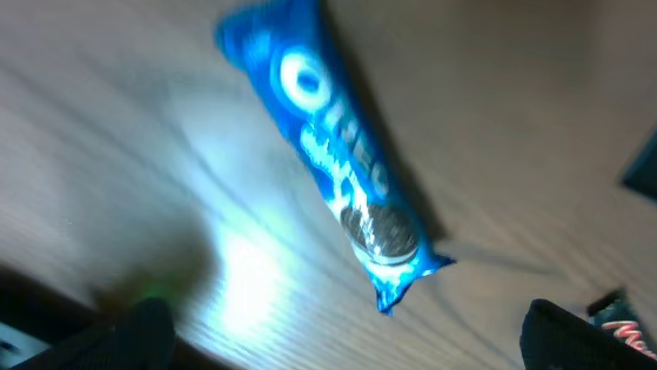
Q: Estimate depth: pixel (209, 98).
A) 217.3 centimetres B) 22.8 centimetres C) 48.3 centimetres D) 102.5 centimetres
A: B
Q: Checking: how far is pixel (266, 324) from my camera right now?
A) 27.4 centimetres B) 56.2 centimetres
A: A
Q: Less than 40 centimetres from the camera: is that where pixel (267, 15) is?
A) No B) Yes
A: B
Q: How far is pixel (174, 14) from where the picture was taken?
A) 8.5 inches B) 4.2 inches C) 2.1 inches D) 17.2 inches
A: A
